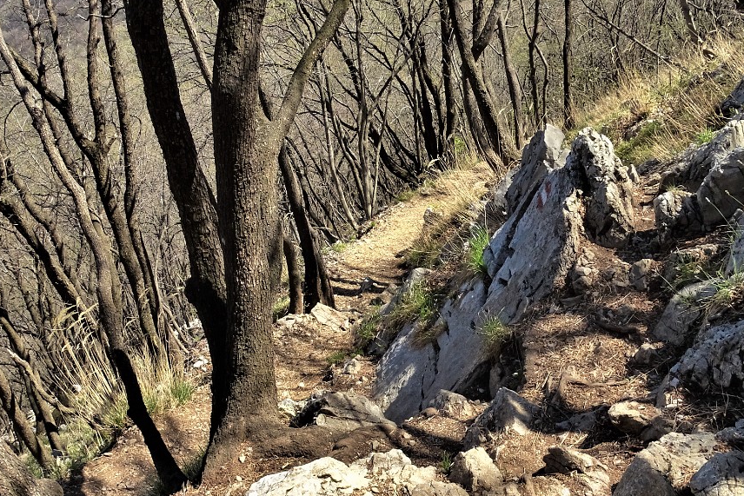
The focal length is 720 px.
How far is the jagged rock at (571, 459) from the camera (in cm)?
328.1
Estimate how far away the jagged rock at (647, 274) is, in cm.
459.8
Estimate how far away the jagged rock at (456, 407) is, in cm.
473.0
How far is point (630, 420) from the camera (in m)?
3.506
